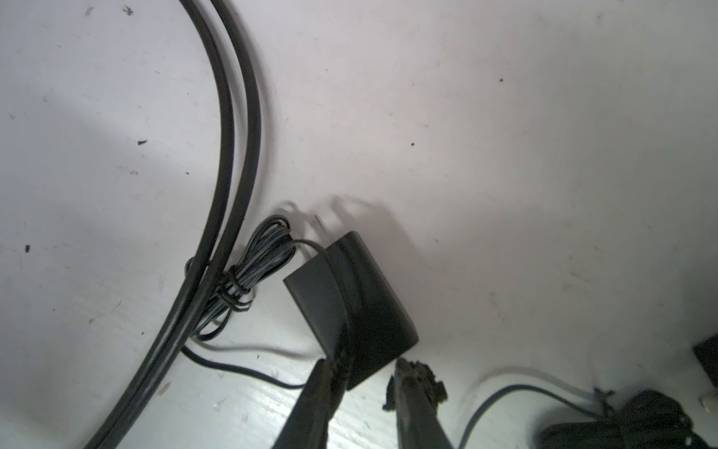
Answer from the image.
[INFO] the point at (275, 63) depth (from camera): 6in.
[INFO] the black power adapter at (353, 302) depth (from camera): 4in.
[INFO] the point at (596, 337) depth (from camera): 5in.
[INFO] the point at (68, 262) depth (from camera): 6in.
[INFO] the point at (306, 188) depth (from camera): 5in.
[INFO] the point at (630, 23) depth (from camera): 5in.
